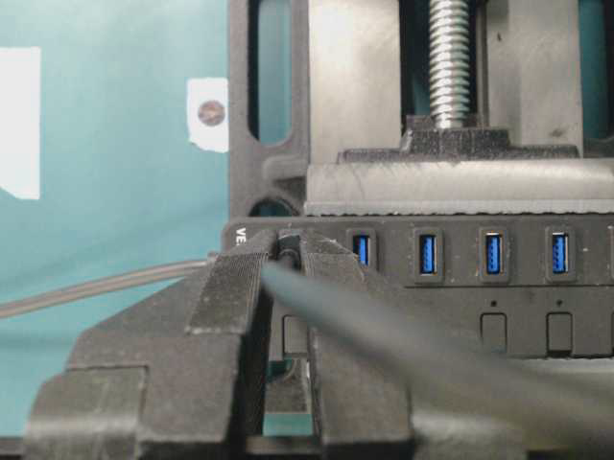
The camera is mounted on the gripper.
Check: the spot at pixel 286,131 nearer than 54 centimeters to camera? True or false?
true

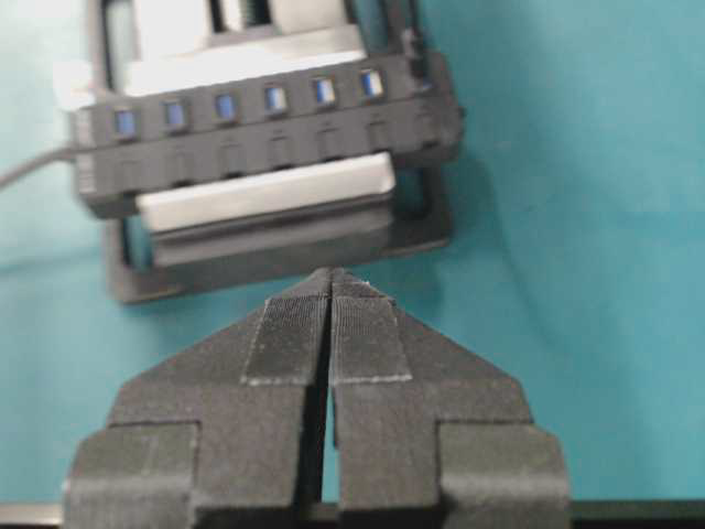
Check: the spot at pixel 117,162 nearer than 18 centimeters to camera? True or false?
false

